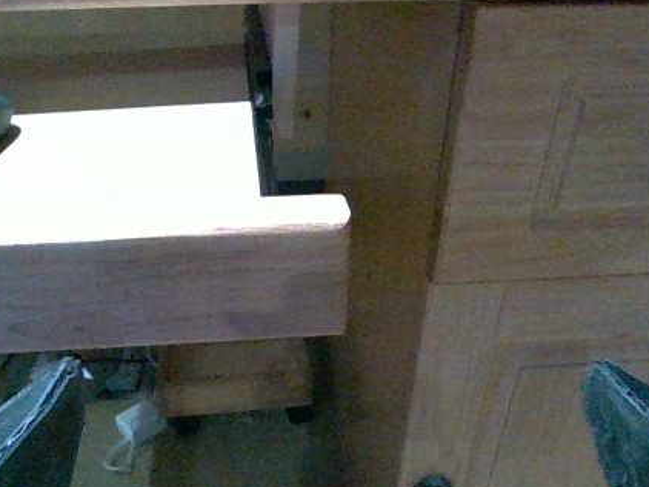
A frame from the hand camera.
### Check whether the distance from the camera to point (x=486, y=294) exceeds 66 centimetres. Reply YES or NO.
NO

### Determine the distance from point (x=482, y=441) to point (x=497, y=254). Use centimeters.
20.9 centimetres

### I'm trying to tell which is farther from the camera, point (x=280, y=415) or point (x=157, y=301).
It's point (x=280, y=415).

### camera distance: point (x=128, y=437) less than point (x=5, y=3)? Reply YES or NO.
NO

